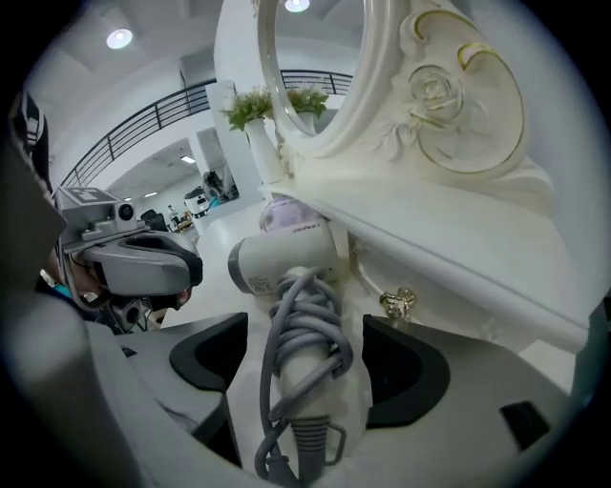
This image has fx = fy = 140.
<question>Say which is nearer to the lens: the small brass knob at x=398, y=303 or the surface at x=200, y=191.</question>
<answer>the small brass knob at x=398, y=303</answer>
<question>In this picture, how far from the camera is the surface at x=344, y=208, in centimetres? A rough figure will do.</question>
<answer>12cm</answer>
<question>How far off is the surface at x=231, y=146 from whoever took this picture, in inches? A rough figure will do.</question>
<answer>41in</answer>
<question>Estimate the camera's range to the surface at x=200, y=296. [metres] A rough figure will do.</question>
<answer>0.21m</answer>
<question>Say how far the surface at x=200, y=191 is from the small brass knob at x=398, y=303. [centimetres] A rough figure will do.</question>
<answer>288cm</answer>
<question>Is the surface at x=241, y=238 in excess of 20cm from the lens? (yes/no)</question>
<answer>yes</answer>
